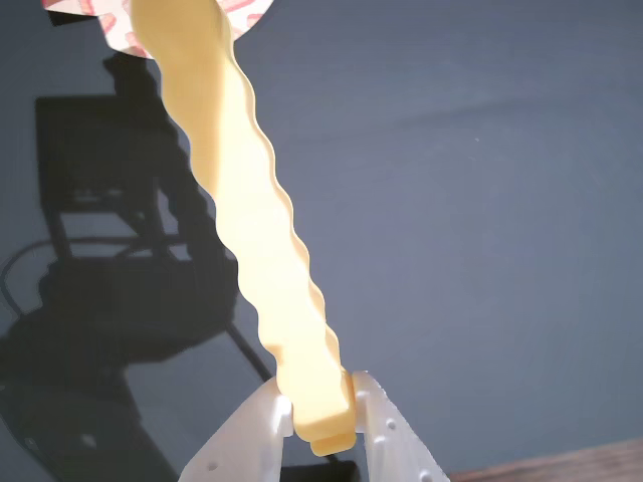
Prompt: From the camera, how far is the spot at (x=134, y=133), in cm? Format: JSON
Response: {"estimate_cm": 20.5}

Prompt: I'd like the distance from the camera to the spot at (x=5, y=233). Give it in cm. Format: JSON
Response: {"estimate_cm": 21.3}

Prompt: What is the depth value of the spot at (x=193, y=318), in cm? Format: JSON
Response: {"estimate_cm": 22.0}

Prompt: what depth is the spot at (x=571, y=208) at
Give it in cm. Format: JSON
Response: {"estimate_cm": 21.0}

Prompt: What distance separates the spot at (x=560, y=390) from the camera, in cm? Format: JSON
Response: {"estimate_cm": 22.5}

